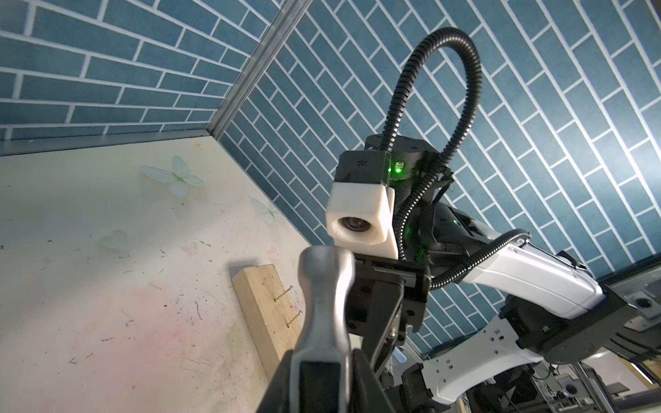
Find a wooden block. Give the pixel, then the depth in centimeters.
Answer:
(265, 303), 41.2 centimeters

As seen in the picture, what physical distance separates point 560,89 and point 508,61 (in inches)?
4.83

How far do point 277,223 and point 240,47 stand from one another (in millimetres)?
408

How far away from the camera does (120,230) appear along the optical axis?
0.34 meters

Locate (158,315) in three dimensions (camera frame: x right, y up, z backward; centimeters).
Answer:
(-22.3, -11.9, -31.4)

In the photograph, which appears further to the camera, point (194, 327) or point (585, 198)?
point (585, 198)

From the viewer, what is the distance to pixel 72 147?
1.151 ft

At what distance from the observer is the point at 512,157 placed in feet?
1.83

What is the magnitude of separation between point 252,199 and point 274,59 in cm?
34.3

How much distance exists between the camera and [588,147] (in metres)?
0.52

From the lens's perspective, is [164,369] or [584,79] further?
[584,79]

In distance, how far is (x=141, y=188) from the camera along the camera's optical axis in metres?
0.40

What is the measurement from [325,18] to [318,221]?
48.9cm

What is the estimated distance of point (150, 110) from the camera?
491 mm

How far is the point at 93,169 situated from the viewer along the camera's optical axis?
0.36 meters

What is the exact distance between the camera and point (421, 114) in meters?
0.57

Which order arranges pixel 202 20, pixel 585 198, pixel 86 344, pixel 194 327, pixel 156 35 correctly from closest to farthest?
1. pixel 86 344
2. pixel 194 327
3. pixel 156 35
4. pixel 202 20
5. pixel 585 198

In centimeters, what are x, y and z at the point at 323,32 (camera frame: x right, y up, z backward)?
(0.0, 42.1, -55.0)
